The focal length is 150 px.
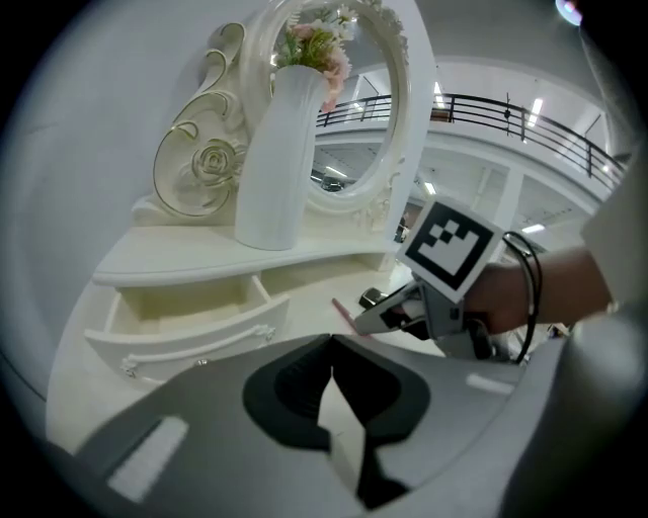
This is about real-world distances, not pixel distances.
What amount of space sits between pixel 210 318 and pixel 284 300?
10.3 centimetres

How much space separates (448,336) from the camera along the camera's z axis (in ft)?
0.34

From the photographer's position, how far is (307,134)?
6.08 inches

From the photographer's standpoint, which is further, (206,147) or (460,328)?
(206,147)

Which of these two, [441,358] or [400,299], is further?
[400,299]

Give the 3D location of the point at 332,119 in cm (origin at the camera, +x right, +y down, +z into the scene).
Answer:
(13.9, -374.2, 327.5)

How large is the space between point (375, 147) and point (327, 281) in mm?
3639

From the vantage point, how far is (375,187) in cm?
44.8

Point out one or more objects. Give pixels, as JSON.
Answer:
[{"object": "ornate oval mirror", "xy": [354, 118]}]

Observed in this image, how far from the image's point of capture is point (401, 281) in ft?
1.50

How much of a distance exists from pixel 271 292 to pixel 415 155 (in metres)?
0.84

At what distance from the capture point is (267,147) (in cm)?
14.5

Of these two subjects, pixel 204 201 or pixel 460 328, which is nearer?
pixel 460 328

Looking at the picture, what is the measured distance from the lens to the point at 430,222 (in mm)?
105

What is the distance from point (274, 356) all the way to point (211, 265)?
109 millimetres

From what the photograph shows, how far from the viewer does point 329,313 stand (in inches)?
9.79

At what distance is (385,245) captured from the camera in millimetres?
480

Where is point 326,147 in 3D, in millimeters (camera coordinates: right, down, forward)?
(-24, -3030, 3611)
